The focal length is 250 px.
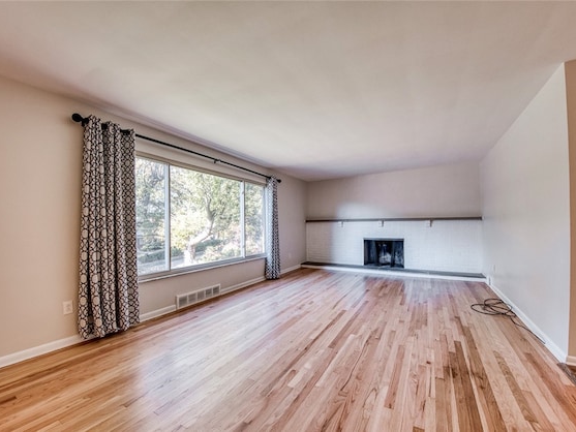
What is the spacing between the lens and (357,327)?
2.67 metres

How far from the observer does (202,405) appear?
5.01ft

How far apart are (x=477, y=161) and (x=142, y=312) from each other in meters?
6.38

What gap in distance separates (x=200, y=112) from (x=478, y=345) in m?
3.51

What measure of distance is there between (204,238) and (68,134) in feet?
6.64

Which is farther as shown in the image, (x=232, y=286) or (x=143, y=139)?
(x=232, y=286)

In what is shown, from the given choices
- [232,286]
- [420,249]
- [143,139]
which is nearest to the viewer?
[143,139]

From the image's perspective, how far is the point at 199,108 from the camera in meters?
2.54

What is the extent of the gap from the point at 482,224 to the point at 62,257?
6.37 metres

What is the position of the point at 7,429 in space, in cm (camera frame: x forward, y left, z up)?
(136, 155, -118)

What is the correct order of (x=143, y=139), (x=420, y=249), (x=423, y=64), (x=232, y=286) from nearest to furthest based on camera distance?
(x=423, y=64) < (x=143, y=139) < (x=232, y=286) < (x=420, y=249)

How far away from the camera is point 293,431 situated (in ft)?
4.31

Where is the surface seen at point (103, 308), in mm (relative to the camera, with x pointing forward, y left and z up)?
(2475, 1847, -929)

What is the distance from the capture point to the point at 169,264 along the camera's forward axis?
3265 millimetres

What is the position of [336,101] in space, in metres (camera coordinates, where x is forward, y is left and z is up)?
(2.45, -0.48, 1.13)

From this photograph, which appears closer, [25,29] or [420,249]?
[25,29]

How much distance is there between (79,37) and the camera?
156 centimetres

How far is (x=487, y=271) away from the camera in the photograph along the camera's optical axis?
441 centimetres

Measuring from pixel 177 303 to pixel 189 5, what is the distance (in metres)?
3.17

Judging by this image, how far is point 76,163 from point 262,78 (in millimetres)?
2001

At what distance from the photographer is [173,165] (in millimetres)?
3367

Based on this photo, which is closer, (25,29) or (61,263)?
(25,29)

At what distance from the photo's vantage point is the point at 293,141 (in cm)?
358
